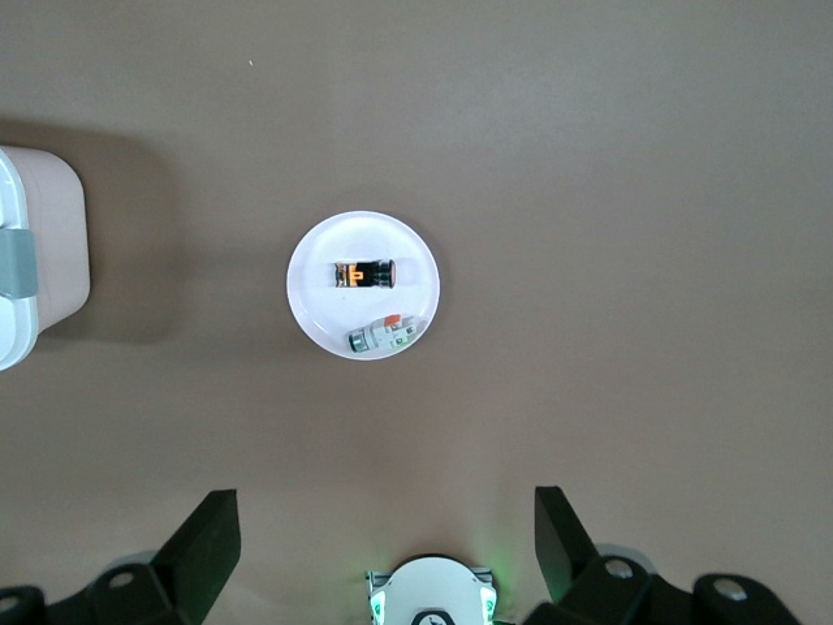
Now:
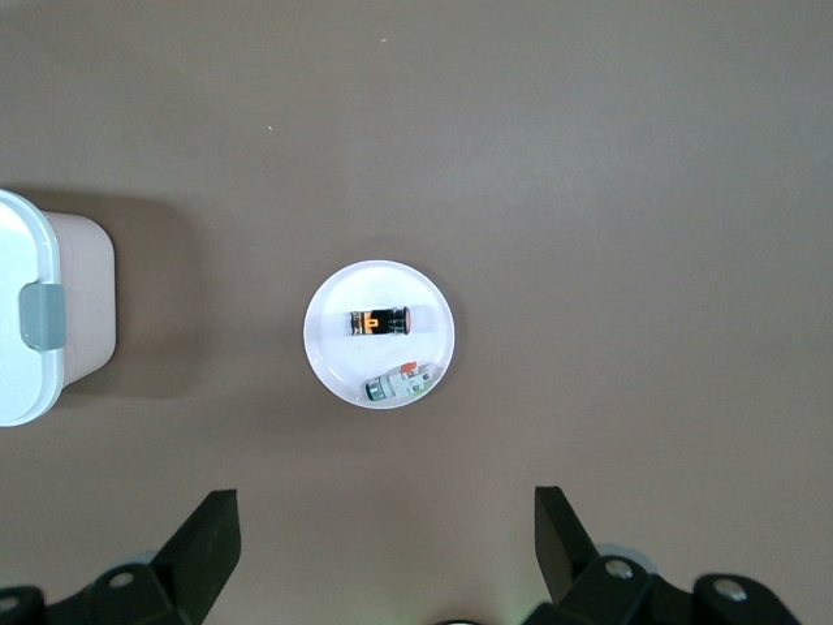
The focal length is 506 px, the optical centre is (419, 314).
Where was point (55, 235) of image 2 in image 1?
[18, 173]
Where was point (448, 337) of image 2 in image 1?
[433, 291]
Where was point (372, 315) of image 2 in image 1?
[357, 268]
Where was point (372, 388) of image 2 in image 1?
[356, 340]
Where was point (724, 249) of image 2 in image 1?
[711, 212]
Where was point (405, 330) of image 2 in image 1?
[390, 283]
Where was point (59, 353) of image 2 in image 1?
[32, 301]
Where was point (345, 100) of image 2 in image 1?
[332, 35]
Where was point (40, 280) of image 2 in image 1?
[7, 224]
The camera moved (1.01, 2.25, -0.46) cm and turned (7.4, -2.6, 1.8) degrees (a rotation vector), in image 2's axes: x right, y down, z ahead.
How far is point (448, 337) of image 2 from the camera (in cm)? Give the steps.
Match in image 1: (433, 291)
Lens distortion: small
Corrected for the turn = (433, 291) rotated by (-7.4, 2.6, -1.8) degrees = (456, 356)
Shift in y = 356 - 337 = 19 px
Pixels from centre = 356 - 314 = 42 px
Depth = (focal length · move down - pixels from centre · move ahead) / shift = (506 · 2.25 - 42 · (-0.46)) / 19 = (1138.5 - (-19.32)) / 19 = 1157.82 / 19 = 60.9 cm
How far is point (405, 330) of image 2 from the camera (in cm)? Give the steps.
Match in image 1: (390, 283)
Lens distortion: small
Corrected for the turn = (390, 283) rotated by (-7.4, 2.6, -1.8) degrees = (413, 349)
Shift in y = 349 - 330 = 19 px
Pixels from centre = 349 - 314 = 35 px
Depth = (focal length · move down - pixels from centre · move ahead) / shift = (506 · 2.25 - 35 · (-0.46)) / 19 = (1138.5 - (-16.1)) / 19 = 1154.6 / 19 = 60.8 cm
